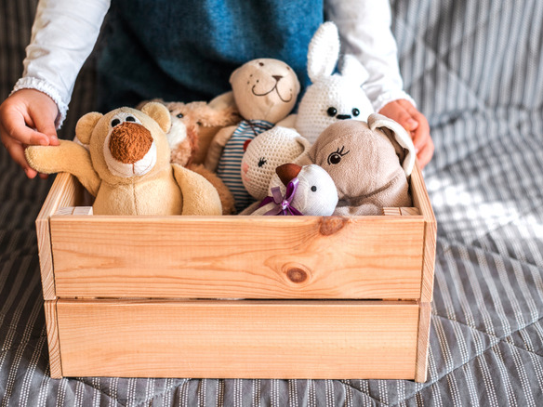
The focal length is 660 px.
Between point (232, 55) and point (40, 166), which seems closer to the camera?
point (40, 166)

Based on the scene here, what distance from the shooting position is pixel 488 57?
125cm

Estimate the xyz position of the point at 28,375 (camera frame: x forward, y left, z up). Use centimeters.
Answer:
(72, 27, -19)

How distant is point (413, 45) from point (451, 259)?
46cm

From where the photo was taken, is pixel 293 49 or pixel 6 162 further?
pixel 6 162

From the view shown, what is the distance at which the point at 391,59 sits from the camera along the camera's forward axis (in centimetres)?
108

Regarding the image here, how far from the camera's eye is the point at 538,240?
1.02 m

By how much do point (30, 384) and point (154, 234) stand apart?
24cm

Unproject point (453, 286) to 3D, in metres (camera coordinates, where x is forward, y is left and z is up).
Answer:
(0.92, -0.25, -0.11)

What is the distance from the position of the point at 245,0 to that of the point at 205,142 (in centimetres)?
25

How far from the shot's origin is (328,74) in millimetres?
907

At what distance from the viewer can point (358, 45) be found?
1.07 metres

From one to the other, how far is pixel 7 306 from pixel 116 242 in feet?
0.95

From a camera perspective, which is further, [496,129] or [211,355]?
[496,129]

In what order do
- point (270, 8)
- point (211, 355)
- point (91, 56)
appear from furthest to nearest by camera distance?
point (91, 56)
point (270, 8)
point (211, 355)

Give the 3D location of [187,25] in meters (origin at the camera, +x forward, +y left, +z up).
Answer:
(0.99, 0.13, 0.27)

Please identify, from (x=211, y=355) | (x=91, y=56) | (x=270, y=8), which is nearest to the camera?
(x=211, y=355)

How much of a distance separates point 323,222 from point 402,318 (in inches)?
5.6

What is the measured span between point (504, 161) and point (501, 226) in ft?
0.72

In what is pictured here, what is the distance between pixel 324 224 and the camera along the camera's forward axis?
0.64 meters

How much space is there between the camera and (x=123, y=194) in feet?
2.40

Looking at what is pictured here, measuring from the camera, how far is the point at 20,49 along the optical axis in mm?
1220

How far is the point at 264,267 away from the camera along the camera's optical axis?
26.0 inches
